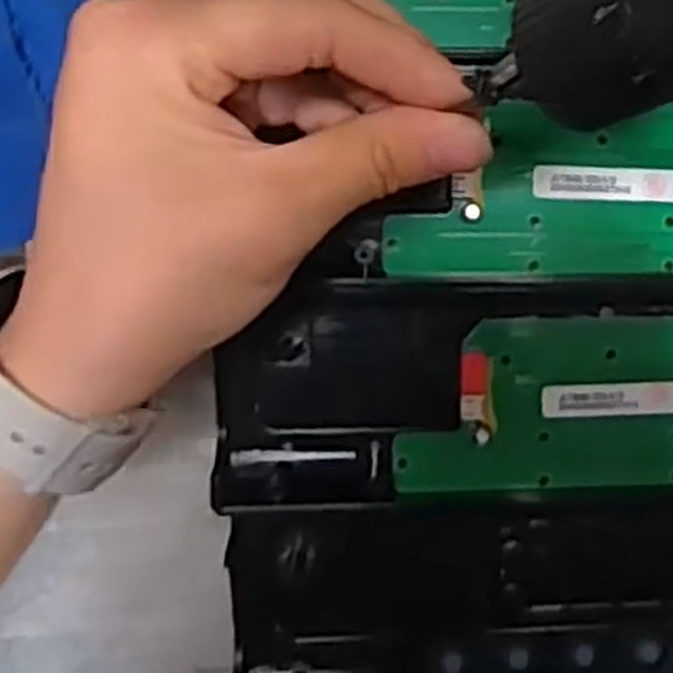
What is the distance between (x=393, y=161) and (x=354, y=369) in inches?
4.29

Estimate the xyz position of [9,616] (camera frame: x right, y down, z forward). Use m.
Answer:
(-0.099, 0.086, 0.329)

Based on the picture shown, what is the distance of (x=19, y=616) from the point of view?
12.96 inches

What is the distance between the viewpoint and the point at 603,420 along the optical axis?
306 millimetres

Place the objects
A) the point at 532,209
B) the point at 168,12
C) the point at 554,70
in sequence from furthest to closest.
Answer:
the point at 532,209, the point at 168,12, the point at 554,70

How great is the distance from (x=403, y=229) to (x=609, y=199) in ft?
0.217

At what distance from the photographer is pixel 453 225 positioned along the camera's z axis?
0.982ft

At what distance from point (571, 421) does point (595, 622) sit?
70 mm

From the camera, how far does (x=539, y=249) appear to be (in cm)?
30.0

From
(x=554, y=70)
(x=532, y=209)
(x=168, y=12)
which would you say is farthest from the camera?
(x=532, y=209)

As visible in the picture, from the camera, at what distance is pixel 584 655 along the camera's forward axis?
322mm

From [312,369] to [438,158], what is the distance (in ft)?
0.369

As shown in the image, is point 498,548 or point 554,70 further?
point 498,548

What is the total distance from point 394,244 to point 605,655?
0.503 ft

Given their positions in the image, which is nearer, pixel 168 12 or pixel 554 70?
pixel 554 70

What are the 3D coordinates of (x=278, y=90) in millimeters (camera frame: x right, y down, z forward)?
(-14, -64, 254)

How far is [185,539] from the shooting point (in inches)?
12.83

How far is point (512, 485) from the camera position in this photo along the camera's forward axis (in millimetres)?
309

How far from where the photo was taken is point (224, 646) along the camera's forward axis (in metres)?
0.333

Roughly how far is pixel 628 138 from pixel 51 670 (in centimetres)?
25.0

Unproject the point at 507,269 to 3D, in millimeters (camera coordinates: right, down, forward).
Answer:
(55, -21, 303)

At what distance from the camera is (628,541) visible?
31.8 centimetres
